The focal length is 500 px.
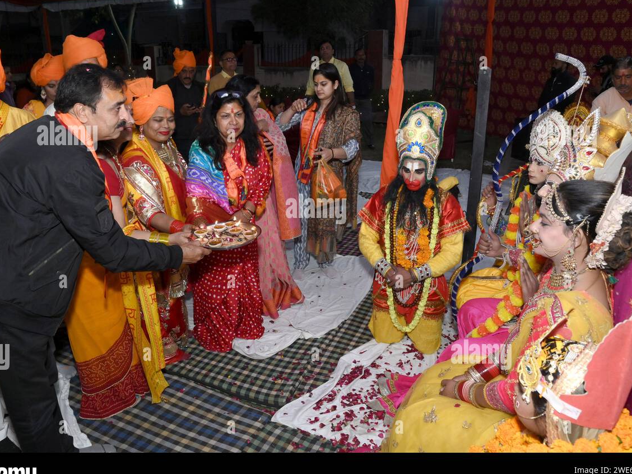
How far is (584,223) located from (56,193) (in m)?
2.28

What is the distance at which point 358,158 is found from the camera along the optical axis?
20.2 feet

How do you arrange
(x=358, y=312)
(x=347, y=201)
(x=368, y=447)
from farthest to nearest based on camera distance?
(x=347, y=201) > (x=358, y=312) > (x=368, y=447)

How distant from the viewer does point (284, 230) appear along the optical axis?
484cm

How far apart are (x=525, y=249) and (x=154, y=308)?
2.54 m

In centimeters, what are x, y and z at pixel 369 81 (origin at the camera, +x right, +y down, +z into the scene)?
(112, -325, 1043)

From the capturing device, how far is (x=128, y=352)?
3.32 metres

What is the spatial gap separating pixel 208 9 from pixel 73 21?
42.9ft

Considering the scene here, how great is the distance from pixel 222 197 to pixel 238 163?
30 cm

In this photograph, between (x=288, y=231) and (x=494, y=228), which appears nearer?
(x=494, y=228)

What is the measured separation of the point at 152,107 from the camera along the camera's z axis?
3.57 m

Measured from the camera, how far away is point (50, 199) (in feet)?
7.27

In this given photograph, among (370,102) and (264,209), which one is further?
(370,102)

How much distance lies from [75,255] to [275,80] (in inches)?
629

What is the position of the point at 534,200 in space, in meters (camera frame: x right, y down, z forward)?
(1.46, -0.25, 3.34)

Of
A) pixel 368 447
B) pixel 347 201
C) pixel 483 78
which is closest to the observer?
pixel 368 447

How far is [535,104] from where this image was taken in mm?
11294

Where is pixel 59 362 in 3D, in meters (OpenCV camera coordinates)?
(-2.00, 0.97, 3.90)

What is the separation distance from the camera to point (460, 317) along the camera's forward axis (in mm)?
3471

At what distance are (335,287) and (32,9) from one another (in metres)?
9.59

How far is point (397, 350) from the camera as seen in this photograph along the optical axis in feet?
13.1

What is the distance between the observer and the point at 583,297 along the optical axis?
2.06 metres

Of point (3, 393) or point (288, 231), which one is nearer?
point (3, 393)
